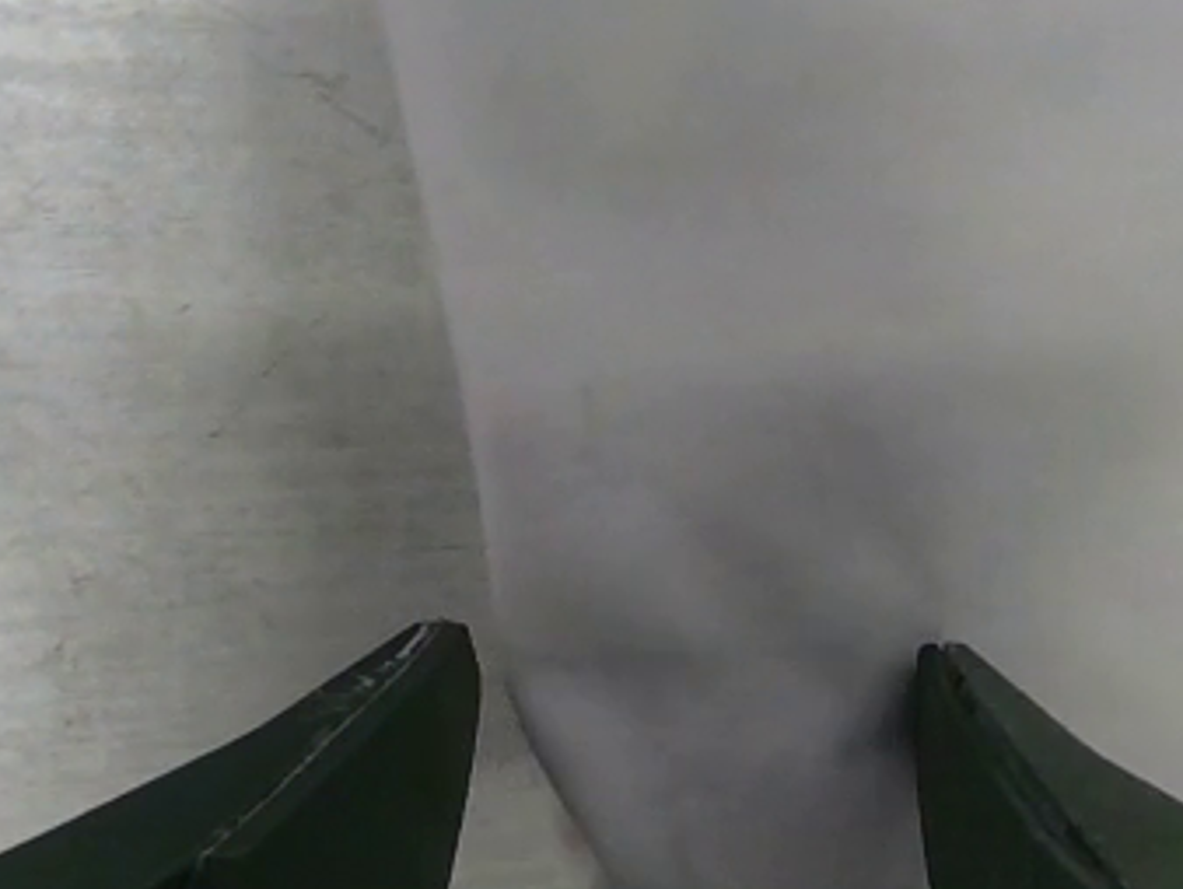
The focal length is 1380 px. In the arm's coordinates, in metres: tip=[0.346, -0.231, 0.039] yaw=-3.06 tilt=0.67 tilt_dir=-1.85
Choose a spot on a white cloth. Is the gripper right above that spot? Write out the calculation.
White cloth: at (1149, 176)
Going straight down, the gripper lands at: (657, 616)
Gap right in the picture ≈ 0.059 m
Gap up in the picture ≈ 0.051 m
Picture right, in the arm's axes = (cos(yaw), sin(yaw)) = (cos(-3.06), sin(-3.06)) = (-0.997, -0.082)
Picture up, in the arm's axes = (-sin(yaw), cos(yaw)) = (0.082, -0.997)
Move = gap right × picture right + gap up × picture up = 0.059 × (-0.997, -0.082) + 0.051 × (0.082, -0.997) = (-0.055, -0.056) m
Goal = tip + move = (0.346, -0.231) + (-0.055, -0.056) = (0.291, -0.287) m
Distance to move = √((-0.055)² + (-0.056)²) = 0.078 m
Lined up (within 0.02 m)? 0.078 ≥ 0.02, so no
